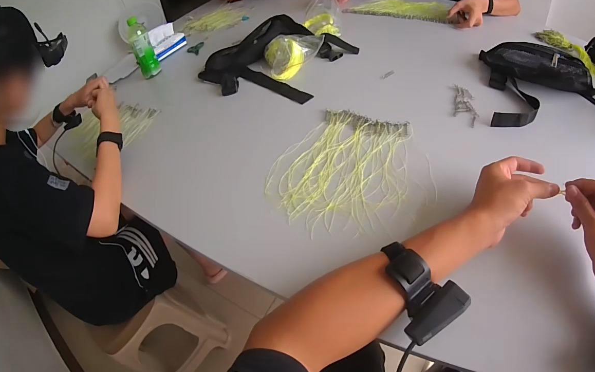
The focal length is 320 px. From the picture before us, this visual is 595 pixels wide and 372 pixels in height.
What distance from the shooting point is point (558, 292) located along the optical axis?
27.1 centimetres

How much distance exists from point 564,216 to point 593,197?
7.1 cm

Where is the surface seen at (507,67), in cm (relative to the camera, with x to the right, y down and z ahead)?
(42.5, -26.6, 52.6)

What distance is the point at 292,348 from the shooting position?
258 mm

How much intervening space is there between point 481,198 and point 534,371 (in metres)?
0.214

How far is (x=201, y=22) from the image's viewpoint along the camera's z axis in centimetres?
116.5

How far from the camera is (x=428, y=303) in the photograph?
10.45 inches

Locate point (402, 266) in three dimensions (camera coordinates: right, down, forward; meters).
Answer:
(0.097, 0.076, 0.276)

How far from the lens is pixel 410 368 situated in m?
0.830

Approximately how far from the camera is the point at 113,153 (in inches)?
21.34

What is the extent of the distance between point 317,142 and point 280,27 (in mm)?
432

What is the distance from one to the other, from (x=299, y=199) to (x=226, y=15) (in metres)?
1.051

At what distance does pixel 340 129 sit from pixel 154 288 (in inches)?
24.60

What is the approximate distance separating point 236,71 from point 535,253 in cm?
70.5

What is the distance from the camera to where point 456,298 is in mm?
257

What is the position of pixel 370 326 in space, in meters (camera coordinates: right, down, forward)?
(0.065, 0.131, 0.268)

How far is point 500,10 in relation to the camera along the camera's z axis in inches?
29.15

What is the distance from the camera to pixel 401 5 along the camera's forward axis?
2.917 ft
